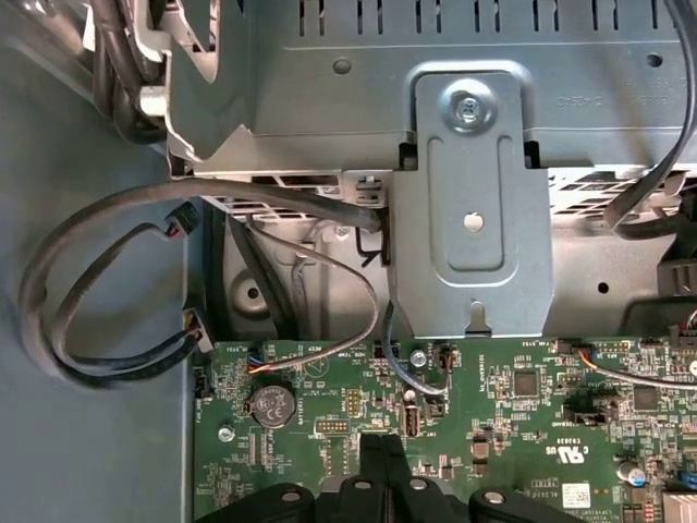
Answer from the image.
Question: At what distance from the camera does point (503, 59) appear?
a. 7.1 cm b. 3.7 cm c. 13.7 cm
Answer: c

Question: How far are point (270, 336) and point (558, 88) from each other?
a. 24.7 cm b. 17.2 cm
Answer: b

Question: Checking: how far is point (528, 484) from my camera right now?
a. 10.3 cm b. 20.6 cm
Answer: b

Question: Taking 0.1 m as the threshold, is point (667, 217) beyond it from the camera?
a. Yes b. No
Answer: a

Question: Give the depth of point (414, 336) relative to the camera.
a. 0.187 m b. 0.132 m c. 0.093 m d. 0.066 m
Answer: b

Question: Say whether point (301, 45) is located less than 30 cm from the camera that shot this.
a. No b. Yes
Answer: b

